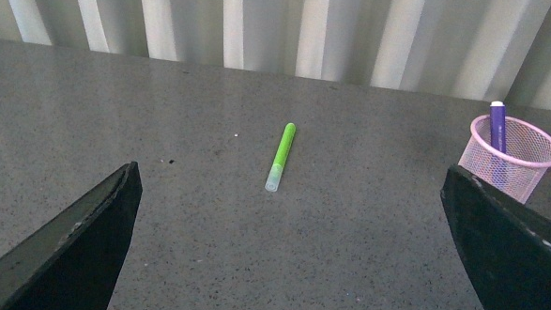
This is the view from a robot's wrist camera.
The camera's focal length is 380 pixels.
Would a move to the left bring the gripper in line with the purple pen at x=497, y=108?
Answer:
no
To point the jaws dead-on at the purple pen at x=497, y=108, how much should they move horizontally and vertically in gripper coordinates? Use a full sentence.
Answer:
The in-plane displacement from the gripper axis to the purple pen at x=497, y=108 amounts to 11 in right and 6 in down.
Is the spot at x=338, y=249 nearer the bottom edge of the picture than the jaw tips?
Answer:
Yes.
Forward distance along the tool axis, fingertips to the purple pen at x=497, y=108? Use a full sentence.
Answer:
For the fingertips to be even with the purple pen at x=497, y=108, the arm must advance 12 in.
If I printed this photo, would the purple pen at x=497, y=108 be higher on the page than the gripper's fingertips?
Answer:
Yes.
